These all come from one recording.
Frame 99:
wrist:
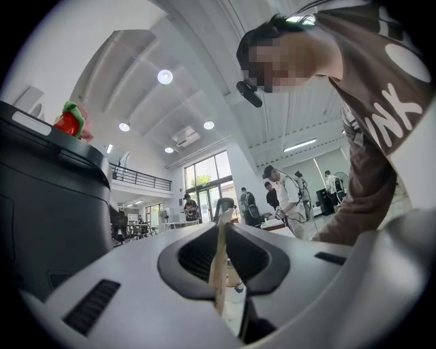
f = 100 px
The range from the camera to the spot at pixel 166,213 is 6.03 metres.
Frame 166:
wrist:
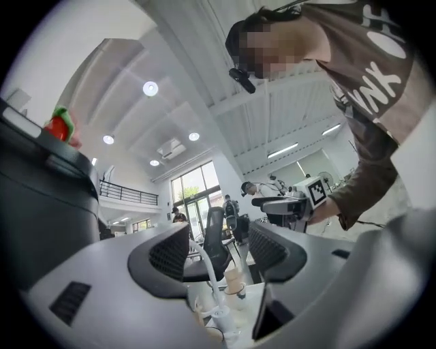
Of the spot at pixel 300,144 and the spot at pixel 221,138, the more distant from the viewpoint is the spot at pixel 300,144.
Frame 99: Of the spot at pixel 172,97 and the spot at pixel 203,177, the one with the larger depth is the spot at pixel 203,177.
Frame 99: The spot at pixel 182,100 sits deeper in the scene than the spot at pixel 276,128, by 1.58 metres.
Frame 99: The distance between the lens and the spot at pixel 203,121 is 5.04 metres.
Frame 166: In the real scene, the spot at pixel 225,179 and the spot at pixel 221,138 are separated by 3.50 metres, point to point.
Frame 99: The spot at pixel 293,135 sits 2.67 metres from the camera.
